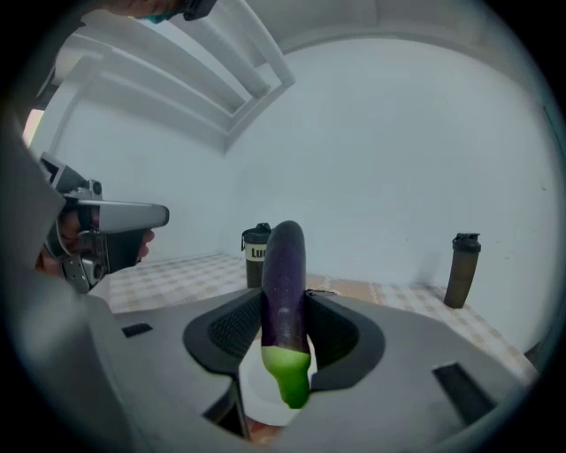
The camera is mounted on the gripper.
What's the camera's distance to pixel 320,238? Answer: Approximately 54.3 centimeters.
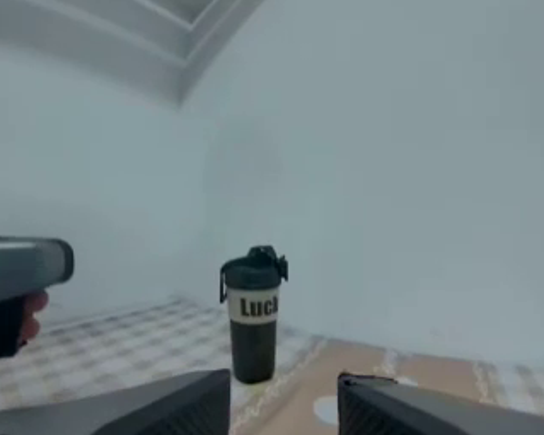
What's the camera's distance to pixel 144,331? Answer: Approximately 54.2 centimeters.
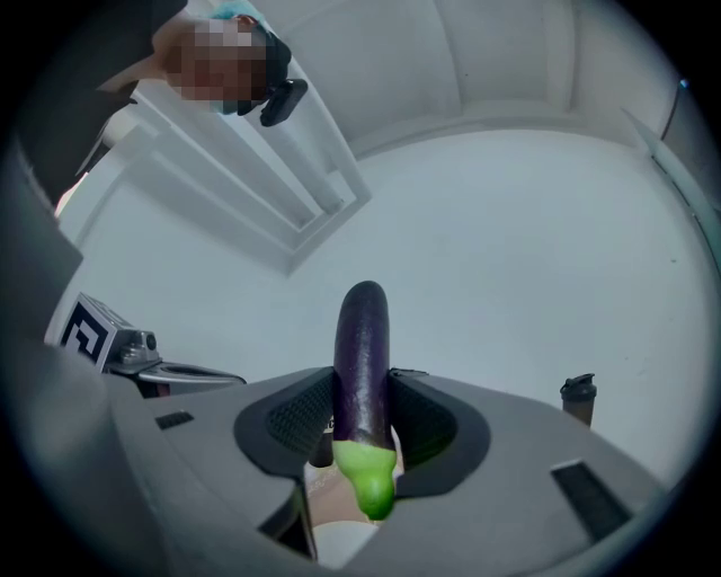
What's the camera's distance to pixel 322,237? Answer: Approximately 94.6 centimeters.
